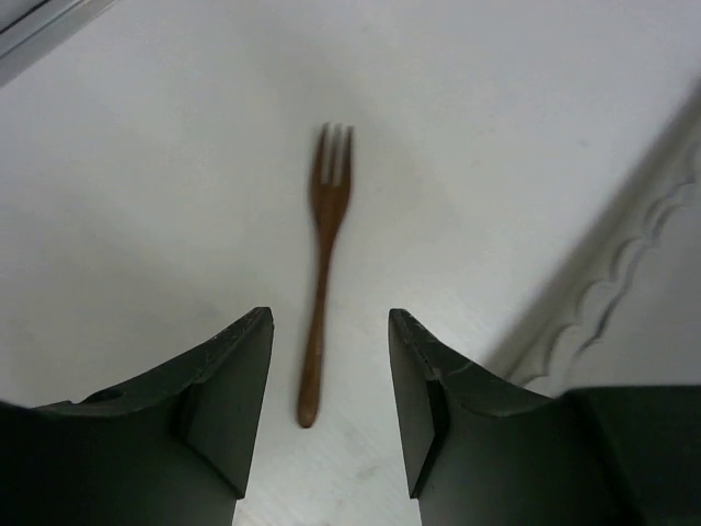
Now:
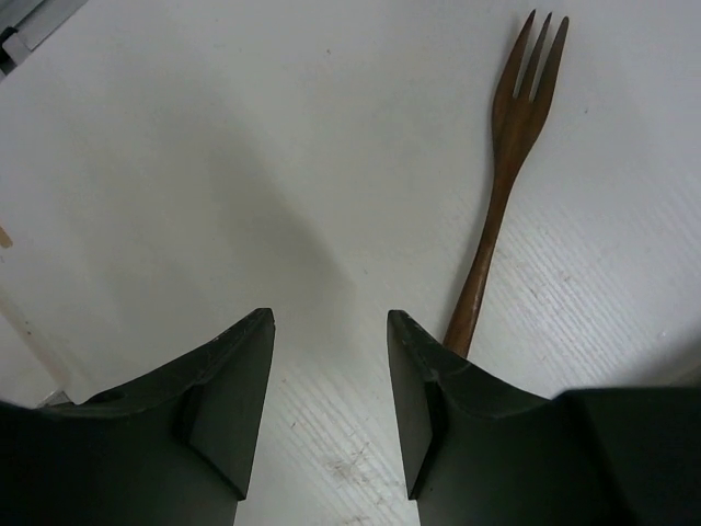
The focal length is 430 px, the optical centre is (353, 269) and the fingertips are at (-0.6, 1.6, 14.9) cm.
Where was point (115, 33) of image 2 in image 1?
out of view
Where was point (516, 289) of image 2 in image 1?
[353, 332]
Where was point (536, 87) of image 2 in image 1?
[339, 176]
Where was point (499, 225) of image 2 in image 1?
[326, 282]
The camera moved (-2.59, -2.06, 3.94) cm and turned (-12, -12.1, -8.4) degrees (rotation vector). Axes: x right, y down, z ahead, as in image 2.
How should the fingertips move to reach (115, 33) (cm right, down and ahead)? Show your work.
In image 1: out of view, so can't triangulate
Estimated depth ~ 19.6 cm
Right of the camera ~ -11.0 cm
Down from the camera ~ -10.9 cm
From the fingertips = (right, down, depth) - fingertips = (-11.0, -10.9, 19.6) - (-0.6, 1.6, 14.9) = (-10.4, -12.5, 4.7) cm
Between the fingers? no
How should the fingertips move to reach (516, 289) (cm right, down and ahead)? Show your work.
In image 1: (353, 332)
Lens distortion: small
With the camera's turn undone = (353, 332) rotated by (12, 12.1, 8.4) degrees = (442, 248)
Parallax in x = 442 - 516 = -74 px
Pixels from centre = 442 - 353 = 89 px
Depth = (focal length * move right - pixels from centre * move ahead) / parallax = (430 * (-2.59) - 89 * 3.94) / (-74) = (-1113.7 - 350.66) / (-74) = -1464.36 / (-74) = 19.8 cm
Right of the camera = (x - centre x) * depth / focal length = (516 - 353) * 19.8 / 430 = 7.5 cm
Down from the camera = (y - centre y) * depth / focal length = (289 - 269) * 19.8 / 430 = 0.9 cm
From the fingertips = (right, down, depth) - fingertips = (7.5, 0.9, 19.8) - (-0.6, 1.6, 14.9) = (8.1, -0.7, 4.9) cm
Between the fingers? no
